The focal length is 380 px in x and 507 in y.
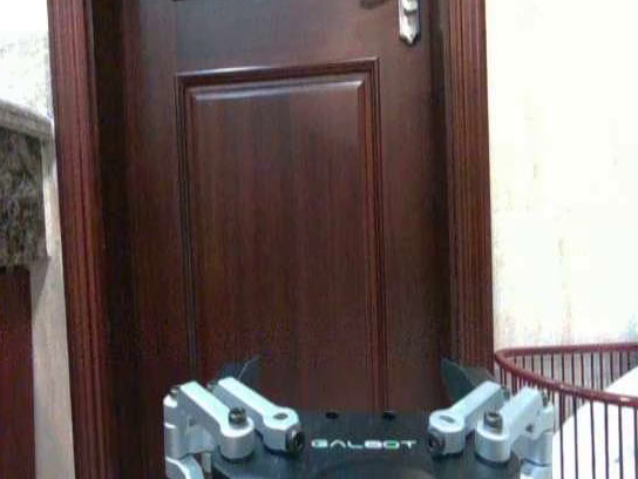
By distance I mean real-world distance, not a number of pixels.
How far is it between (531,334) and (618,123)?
13.86 inches

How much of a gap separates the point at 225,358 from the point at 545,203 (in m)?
0.721

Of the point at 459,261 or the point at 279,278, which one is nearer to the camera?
the point at 459,261

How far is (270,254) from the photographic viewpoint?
0.867 metres

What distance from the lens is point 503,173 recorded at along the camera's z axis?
2.401 feet

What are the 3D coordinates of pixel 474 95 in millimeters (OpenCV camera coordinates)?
(296, -204, 713)

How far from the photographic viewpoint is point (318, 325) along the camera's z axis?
865 millimetres

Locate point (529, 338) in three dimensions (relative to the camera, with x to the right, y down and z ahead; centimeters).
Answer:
(41.3, 14.6, 72.8)

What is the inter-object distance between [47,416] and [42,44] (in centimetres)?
55.7

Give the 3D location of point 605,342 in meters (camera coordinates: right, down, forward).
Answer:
(0.560, 0.150, 0.718)

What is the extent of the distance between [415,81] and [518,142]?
0.240 m

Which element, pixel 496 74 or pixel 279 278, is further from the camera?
pixel 279 278

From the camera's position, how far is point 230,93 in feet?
2.837

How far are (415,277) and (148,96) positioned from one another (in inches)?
26.56

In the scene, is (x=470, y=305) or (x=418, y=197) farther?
(x=418, y=197)

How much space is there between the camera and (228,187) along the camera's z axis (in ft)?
2.848

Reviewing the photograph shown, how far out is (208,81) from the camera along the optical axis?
866mm

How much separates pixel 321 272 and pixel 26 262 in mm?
567

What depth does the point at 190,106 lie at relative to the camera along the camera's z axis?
2.850 ft

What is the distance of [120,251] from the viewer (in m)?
0.830

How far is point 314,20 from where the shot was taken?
853 millimetres
